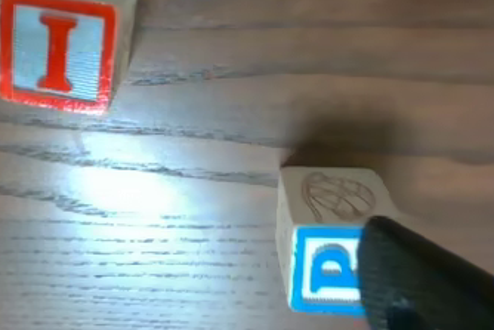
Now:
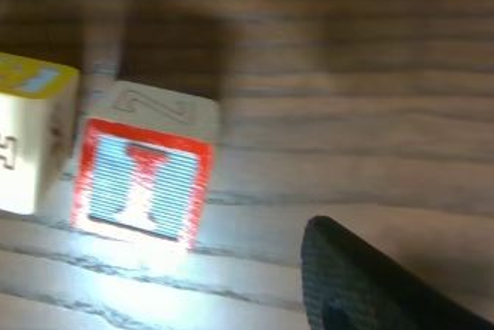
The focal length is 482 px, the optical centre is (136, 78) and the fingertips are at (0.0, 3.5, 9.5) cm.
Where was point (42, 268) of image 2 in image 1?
out of view
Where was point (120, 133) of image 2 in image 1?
[32, 3]
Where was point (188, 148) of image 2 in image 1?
[96, 13]
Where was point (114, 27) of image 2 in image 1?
out of view
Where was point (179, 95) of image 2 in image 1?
out of view
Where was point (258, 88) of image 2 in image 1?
out of view
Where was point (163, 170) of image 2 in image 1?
[75, 36]
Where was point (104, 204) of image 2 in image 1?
[25, 74]
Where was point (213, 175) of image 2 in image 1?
[139, 56]
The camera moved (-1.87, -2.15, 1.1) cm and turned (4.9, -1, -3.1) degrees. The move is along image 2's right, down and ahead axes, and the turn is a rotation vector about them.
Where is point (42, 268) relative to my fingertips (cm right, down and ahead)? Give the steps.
In image 1: out of view, so can't triangulate
Estimated depth: about 15.8 cm
Right of the camera = (x - centre x) * depth / focal length = (42 - 136) * 15.8 / 482 = -3.1 cm
Down from the camera = (y - centre y) * depth / focal length = (268 - 78) * 15.8 / 482 = 6.2 cm
Offset = (right, down, depth) - fingertips = (-3.1, 6.2, 15.8) - (0.0, 3.5, 9.5) = (-3.1, 2.7, 6.3) cm
Between the fingers? no
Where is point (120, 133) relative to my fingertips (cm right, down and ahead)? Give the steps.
In image 1: (32, 3)
Lens distortion: small
With the camera's turn undone = (32, 3) rotated by (-4.9, 1, 3.1) degrees = (45, 40)
Parallax in y = 40 - 133 = -93 px
Pixels from centre = 40 - 78 = -38 px
Depth = (focal length * move down - pixels from centre * move ahead) / parallax = (482 * (-2.15) - (-38) * 1.1) / (-93) = (-1036.3 - (-41.8)) / (-93) = -994.5 / (-93) = 10.7 cm
Right of the camera = (x - centre x) * depth / focal length = (120 - 136) * 10.7 / 482 = -0.4 cm
Down from the camera = (y - centre y) * depth / focal length = (133 - 78) * 10.7 / 482 = 1.2 cm
Offset = (right, down, depth) - fingertips = (-0.4, 1.2, 10.7) - (0.0, 3.5, 9.5) = (-0.4, -2.3, 1.2) cm
Between the fingers? no
